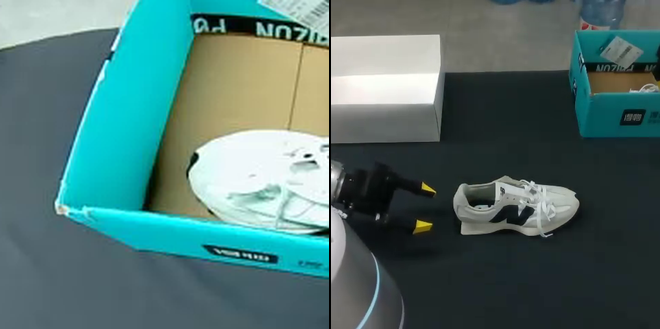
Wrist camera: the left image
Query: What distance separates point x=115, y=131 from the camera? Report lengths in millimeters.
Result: ~305 mm
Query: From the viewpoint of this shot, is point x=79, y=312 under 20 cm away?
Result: no
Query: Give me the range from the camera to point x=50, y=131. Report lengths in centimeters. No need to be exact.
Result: ~48 cm
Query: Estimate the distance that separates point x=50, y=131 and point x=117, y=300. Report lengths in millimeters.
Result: ~244 mm
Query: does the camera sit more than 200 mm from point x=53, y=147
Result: yes
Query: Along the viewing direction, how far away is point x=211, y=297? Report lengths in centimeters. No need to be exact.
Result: ~33 cm
